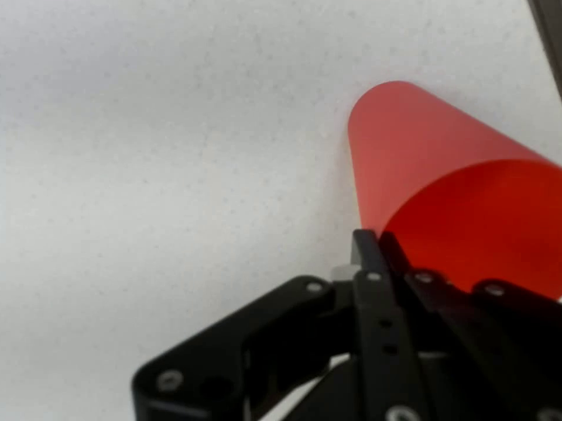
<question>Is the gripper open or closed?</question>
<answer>The gripper looks closed or nearly closed, with its fingertips close together.</answer>
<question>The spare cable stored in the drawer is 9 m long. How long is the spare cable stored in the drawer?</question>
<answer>The spare cable is 9 m long.</answer>
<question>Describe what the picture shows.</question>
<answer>A black gripper with visible screws reaches toward a red cup on a pale, lightly speckled surface.</answer>
<question>In this photo, does point <541, 99> lie less than 66 cm from the point the shot was taken from?</question>
<answer>yes</answer>
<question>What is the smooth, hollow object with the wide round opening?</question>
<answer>It looks like a plastic cup.</answer>
<question>From where this photo was taken, how far away is the cup at <413, 141>?</question>
<answer>approx. 18.5 cm</answer>
